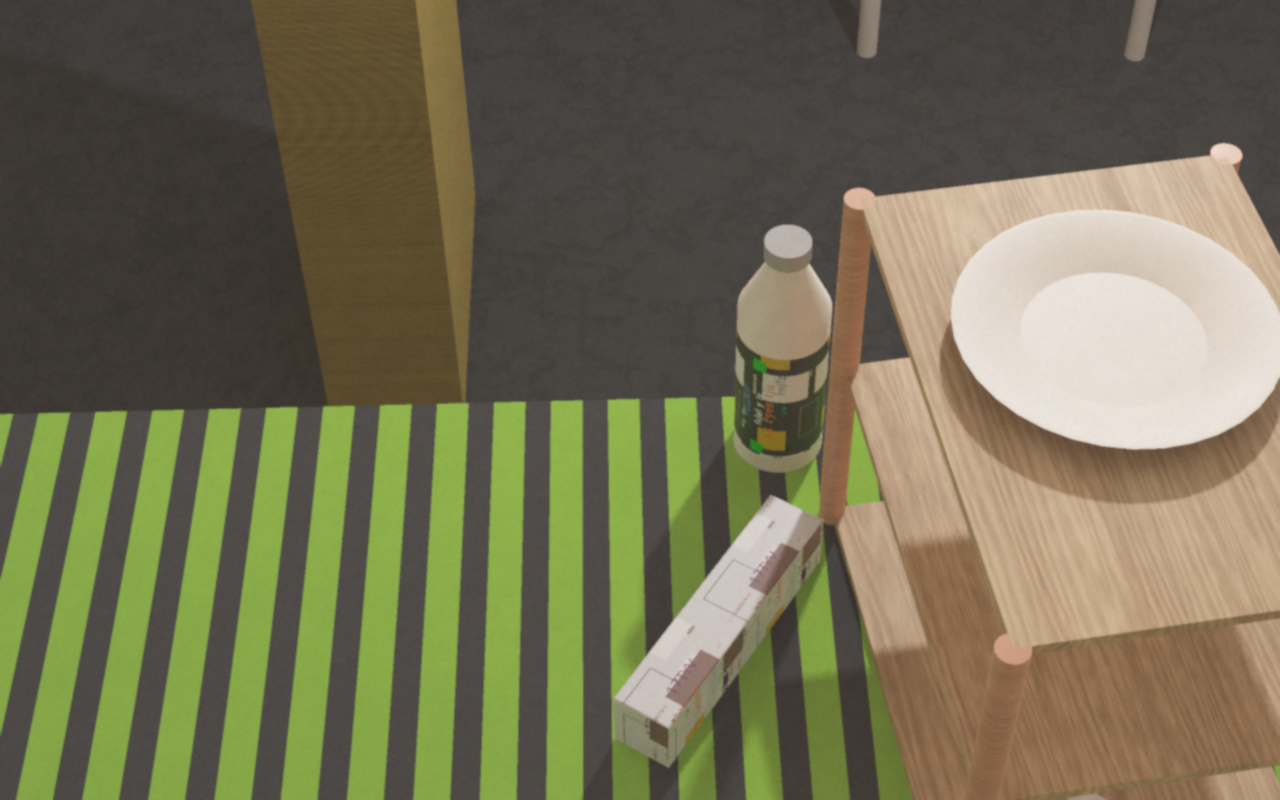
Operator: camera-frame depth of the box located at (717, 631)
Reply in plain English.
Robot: The camera is separated from the box located at (717, 631) by 1.29 metres.
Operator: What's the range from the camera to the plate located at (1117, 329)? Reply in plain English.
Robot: Measured from the camera, the plate located at (1117, 329) is 1.11 metres away.
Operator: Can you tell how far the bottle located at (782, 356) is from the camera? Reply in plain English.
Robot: Judging by eye, the bottle located at (782, 356) is 1.34 metres from the camera.
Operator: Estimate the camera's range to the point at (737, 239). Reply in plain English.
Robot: Relative to the camera, the point at (737, 239) sits at a depth of 2.72 metres.
